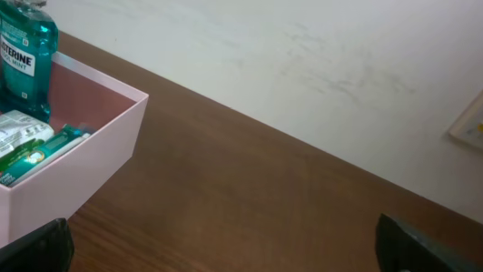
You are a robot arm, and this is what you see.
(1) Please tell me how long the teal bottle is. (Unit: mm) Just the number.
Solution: 122
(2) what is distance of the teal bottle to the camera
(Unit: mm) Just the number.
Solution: 295
